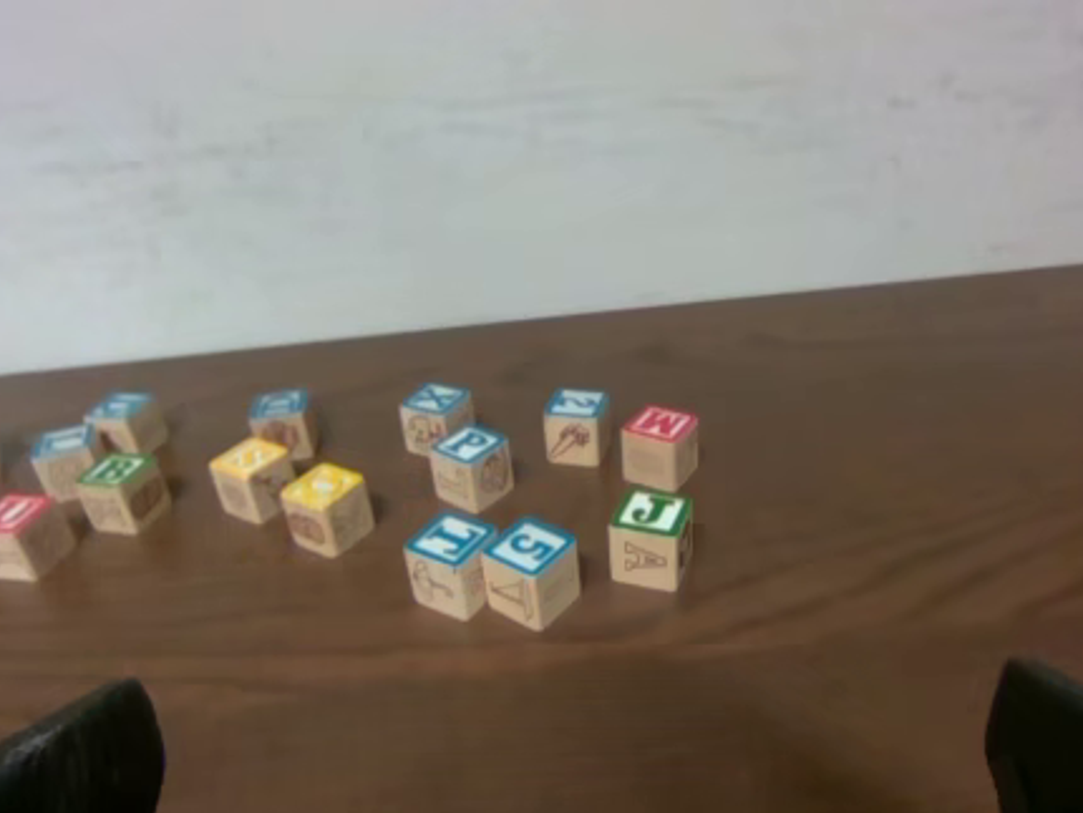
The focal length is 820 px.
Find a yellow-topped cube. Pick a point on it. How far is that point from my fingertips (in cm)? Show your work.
Where the fingertips would meet: at (554, 748), depth ≈ 9.5 cm
Yellow-topped cube: at (326, 504), depth ≈ 37.7 cm
Ahead = object depth − fingertip depth = 37.7 − 9.5 = 28.2 cm
Right of the fingertips ≈ -10.6 cm
Down from the fingertips ≈ -0.9 cm
Straight-line distance = √(ahead² + right² + down²) = √(28.2² + (-10.6)² + (-0.9)²) = 30.1 cm
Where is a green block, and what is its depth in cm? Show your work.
Pixel: (656, 514)
Edges: (620, 506), (687, 518)
Span in pixels = √((687 − 620)² + (518 − 506)²) = 68 px
Actual span ≈ 2.9 cm
Distance = focal length × actual span / span in pixels = 820 × 2.9 / 68 = 35.0 cm
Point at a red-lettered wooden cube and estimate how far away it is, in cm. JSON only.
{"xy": [18, 532], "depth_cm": 38.0}
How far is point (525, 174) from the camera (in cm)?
56.3
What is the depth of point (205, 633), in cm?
35.4
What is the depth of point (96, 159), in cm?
53.8
